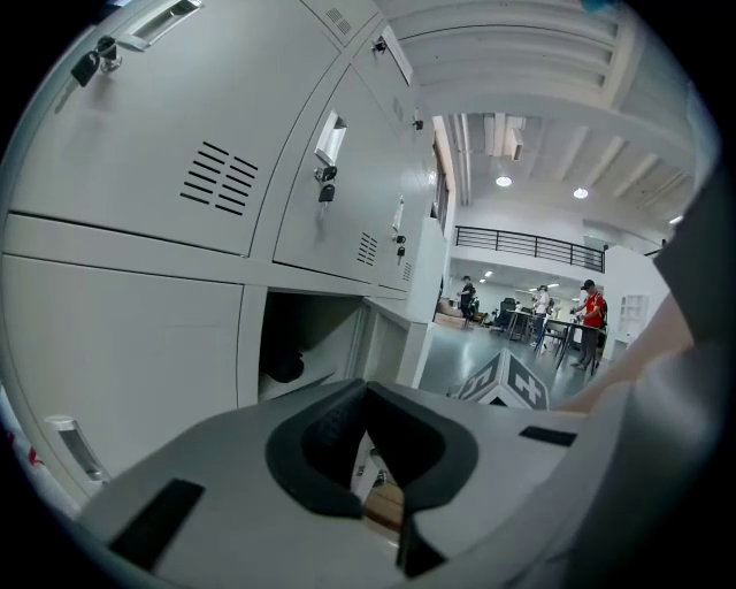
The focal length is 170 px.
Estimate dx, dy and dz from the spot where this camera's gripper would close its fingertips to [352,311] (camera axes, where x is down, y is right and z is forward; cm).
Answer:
(-0.1, -4.4, 32.2)

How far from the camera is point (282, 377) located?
0.310m

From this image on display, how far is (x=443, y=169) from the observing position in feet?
13.937

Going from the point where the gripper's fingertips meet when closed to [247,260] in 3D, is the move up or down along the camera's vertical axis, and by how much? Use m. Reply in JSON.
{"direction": "up", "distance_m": 0.086}

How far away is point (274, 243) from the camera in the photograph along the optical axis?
7.43 inches

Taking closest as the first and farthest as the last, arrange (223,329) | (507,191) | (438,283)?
(223,329)
(438,283)
(507,191)

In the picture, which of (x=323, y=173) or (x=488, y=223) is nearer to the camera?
(x=323, y=173)

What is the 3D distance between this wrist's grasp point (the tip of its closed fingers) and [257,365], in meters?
0.177

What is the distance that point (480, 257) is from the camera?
5.630 metres

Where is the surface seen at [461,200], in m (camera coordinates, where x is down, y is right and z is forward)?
(-3.390, 3.580, 5.639)

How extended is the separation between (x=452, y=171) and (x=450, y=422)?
6.034 meters

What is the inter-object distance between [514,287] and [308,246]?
24.172 ft

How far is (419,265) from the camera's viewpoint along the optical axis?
69.3cm

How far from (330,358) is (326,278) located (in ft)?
0.920

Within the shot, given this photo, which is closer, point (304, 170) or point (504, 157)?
point (304, 170)

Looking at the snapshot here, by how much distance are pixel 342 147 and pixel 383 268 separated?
0.938 feet

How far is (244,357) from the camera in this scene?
0.177 metres

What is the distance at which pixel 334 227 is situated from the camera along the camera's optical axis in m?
0.267

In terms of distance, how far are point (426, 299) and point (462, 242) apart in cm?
635.5

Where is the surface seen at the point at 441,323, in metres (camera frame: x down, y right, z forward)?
(0.920, 2.049, 4.520)

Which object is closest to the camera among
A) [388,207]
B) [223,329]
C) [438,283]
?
[223,329]

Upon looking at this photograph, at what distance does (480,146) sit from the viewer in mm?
3364

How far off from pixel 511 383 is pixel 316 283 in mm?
257

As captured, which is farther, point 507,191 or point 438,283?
point 507,191

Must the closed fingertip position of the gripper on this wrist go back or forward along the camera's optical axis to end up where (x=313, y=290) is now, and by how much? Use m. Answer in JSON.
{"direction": "forward", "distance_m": 0.145}

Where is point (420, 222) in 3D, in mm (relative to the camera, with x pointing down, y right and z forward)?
(-270, 213, 646)

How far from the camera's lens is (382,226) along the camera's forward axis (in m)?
0.399
